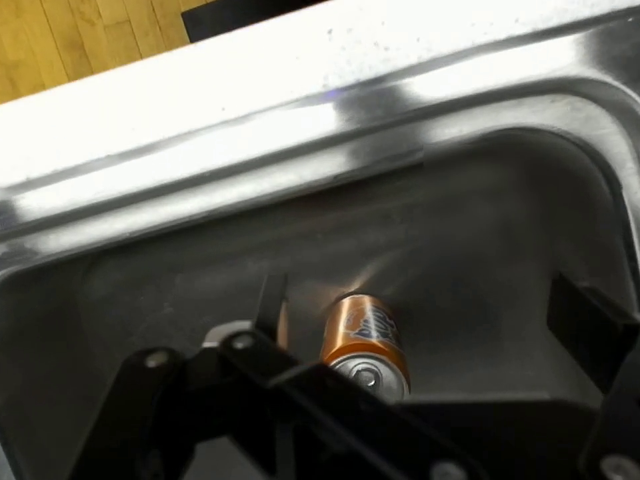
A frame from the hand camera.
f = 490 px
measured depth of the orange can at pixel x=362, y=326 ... 31.6 cm.
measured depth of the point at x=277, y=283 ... 15.3 cm.
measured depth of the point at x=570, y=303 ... 14.6 cm.
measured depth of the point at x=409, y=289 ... 37.6 cm.
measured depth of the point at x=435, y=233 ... 36.5 cm.
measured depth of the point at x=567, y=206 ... 28.7 cm.
